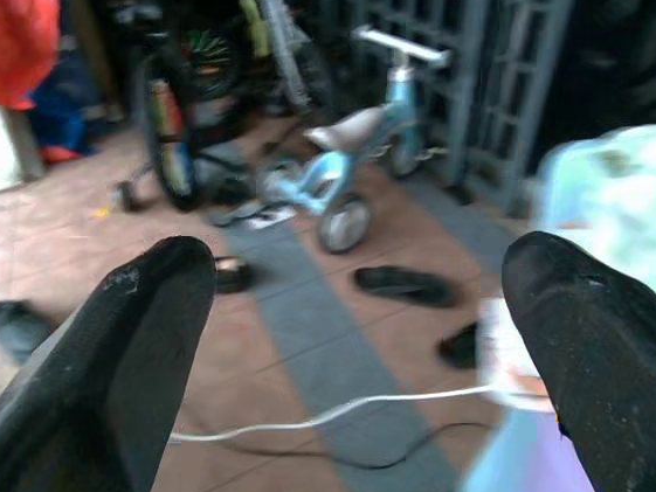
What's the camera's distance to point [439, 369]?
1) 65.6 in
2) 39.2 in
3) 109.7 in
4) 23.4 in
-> 2
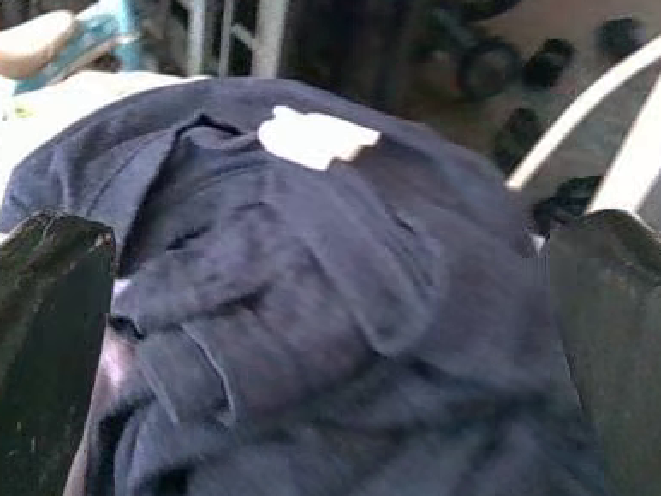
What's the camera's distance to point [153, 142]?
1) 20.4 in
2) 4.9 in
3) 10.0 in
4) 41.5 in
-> 3
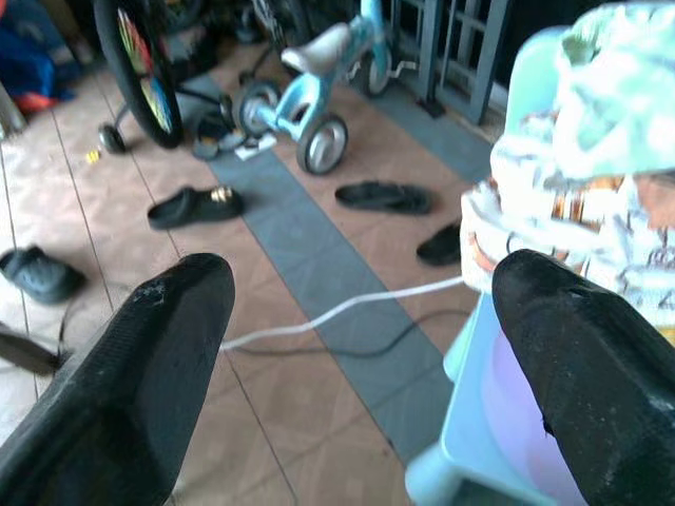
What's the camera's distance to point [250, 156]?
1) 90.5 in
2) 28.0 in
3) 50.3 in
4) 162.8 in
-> 3
